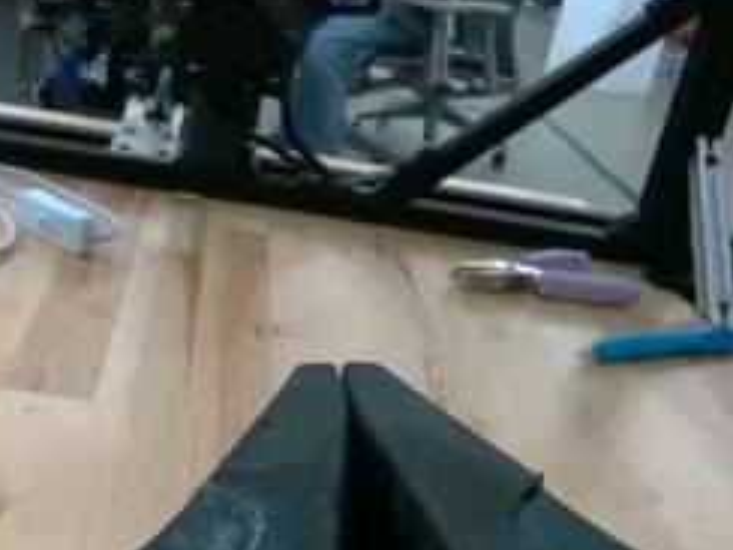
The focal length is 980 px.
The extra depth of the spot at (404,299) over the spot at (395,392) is 0.54 meters.
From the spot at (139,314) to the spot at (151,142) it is 0.28 meters.
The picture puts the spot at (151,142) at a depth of 0.79 meters.
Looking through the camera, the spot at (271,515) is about 0.07 meters away.
